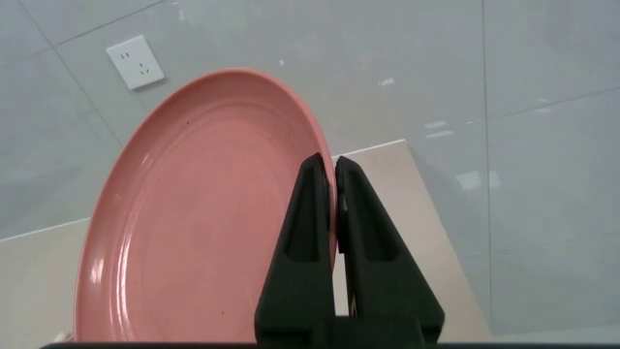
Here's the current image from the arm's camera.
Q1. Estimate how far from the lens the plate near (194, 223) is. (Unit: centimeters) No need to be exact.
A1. 16 cm

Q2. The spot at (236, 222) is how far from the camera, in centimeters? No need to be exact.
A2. 14 cm

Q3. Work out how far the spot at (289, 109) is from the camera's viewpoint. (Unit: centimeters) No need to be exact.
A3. 14 cm

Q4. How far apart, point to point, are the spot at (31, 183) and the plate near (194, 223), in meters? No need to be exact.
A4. 0.82 m

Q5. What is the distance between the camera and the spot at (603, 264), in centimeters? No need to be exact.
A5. 74 cm

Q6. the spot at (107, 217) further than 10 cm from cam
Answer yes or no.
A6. yes

